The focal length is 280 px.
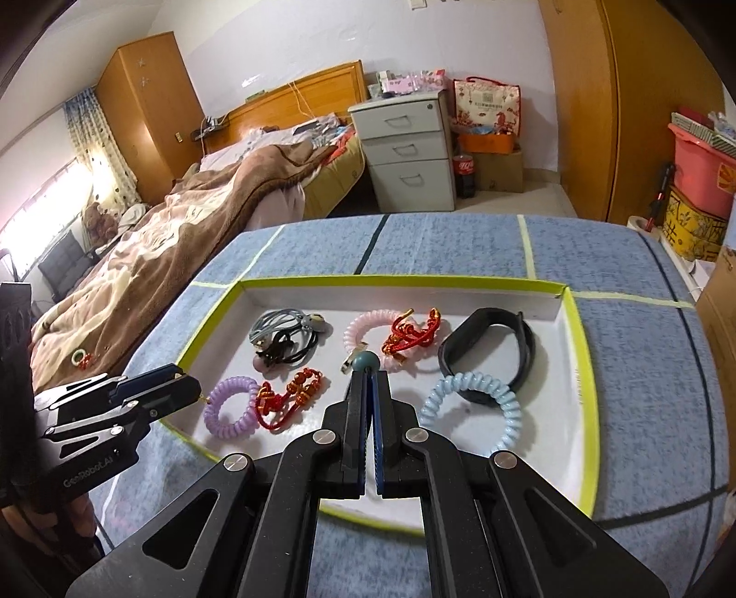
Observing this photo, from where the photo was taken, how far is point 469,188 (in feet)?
4.219

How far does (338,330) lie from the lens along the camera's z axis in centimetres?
21.7

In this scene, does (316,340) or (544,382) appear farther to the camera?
(316,340)

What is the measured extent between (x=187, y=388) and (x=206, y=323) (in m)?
0.087

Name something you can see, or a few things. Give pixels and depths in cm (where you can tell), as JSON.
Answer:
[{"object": "yellow-green tray", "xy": [581, 350], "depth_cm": 12.2}, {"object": "teal bead", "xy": [366, 361], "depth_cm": 13.2}, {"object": "light blue coil", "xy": [474, 405], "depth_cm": 14.8}, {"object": "black band", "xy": [488, 345]}]

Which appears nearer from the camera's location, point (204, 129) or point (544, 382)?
point (544, 382)

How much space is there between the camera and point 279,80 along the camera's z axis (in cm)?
135.4

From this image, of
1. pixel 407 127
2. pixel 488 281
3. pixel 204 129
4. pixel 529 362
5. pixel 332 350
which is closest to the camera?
pixel 529 362

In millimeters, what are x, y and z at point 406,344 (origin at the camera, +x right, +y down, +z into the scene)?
(26, 22, 176)

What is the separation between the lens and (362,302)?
220 millimetres

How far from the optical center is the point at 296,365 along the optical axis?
0.203 meters

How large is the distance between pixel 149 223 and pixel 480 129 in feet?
6.254

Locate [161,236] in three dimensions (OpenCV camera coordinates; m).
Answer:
(-0.803, -0.286, 0.872)

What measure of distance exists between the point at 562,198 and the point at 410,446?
161.5 cm

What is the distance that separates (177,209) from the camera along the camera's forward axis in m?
1.033

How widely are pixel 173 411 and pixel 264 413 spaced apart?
0.196 ft

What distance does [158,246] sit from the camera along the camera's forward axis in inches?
31.75

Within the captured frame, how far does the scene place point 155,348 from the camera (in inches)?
10.57
